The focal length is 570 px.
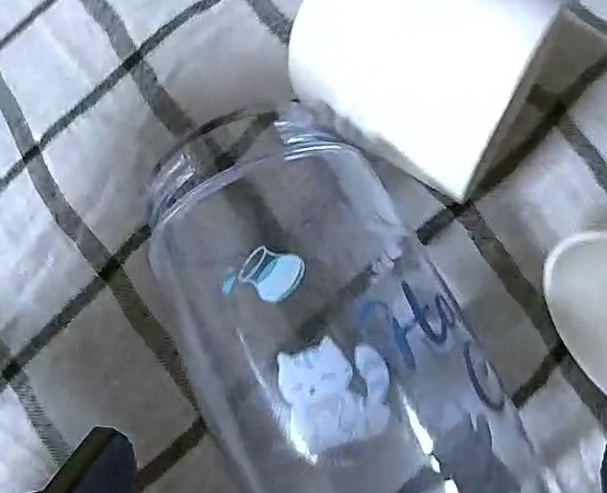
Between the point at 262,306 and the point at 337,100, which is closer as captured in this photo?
the point at 262,306

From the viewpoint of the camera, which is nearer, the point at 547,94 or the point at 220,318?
the point at 220,318

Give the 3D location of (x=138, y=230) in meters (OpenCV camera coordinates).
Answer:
(-0.057, -0.006, 0.191)

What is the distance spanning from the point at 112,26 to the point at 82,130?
47 mm

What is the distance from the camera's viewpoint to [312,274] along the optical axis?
0.378ft

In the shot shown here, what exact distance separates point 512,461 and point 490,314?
2.71 inches

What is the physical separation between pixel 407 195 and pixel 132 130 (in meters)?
0.10

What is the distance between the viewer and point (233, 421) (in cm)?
12.0

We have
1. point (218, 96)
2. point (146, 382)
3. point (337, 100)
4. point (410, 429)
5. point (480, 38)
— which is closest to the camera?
point (410, 429)

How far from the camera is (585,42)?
196 millimetres

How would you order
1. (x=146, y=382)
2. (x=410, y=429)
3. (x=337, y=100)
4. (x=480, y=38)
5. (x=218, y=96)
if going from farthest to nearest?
(x=218, y=96), (x=146, y=382), (x=337, y=100), (x=480, y=38), (x=410, y=429)

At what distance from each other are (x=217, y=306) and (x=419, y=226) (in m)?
0.09

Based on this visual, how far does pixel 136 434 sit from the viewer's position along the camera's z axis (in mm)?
175

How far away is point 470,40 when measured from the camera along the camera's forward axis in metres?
0.13

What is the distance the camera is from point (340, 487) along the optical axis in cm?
10.6

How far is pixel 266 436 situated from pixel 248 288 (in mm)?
31

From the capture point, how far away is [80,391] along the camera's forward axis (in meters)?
0.18

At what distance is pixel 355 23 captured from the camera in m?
0.14

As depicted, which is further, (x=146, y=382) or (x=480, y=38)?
(x=146, y=382)

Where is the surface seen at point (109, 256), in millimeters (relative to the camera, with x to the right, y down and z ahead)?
(-67, 3, 190)

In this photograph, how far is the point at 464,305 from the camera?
6.91 inches

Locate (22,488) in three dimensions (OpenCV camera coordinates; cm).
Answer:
(-10.3, 8.4, 17.3)

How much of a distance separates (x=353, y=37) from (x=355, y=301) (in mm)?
73
